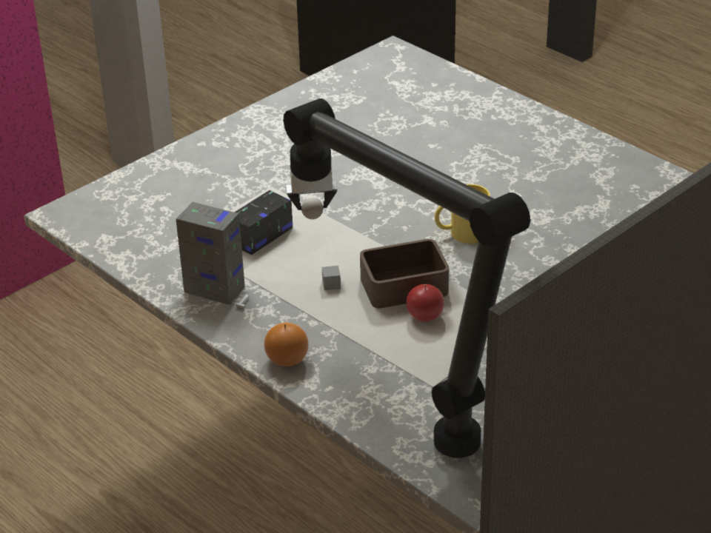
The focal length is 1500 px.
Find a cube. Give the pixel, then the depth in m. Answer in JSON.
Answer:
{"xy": [331, 277], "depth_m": 2.910}

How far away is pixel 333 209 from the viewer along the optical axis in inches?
124.05

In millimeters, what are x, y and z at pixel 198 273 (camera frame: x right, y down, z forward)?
(-303, 14, 2885)

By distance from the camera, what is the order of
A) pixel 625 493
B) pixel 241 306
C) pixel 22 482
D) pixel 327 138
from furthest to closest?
pixel 22 482 → pixel 241 306 → pixel 625 493 → pixel 327 138

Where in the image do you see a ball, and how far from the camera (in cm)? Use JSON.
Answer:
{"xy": [312, 208], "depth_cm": 267.4}

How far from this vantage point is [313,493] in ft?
12.33

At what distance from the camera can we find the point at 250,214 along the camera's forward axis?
3.02 m

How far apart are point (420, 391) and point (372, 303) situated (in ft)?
0.86

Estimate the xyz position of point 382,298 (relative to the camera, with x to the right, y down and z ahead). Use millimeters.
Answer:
(52, 62, 2864)

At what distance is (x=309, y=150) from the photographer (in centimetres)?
254.8

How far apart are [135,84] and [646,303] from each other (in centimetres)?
262.5

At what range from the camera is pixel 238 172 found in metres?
3.28

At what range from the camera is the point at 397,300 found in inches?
113.23

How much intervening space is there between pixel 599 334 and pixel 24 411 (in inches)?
83.71

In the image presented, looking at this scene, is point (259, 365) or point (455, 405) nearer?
point (455, 405)

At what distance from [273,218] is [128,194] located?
1.225 feet

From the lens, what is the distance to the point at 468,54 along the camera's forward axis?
556.5cm

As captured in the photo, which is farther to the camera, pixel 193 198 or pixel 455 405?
pixel 193 198

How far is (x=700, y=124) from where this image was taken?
5130 mm
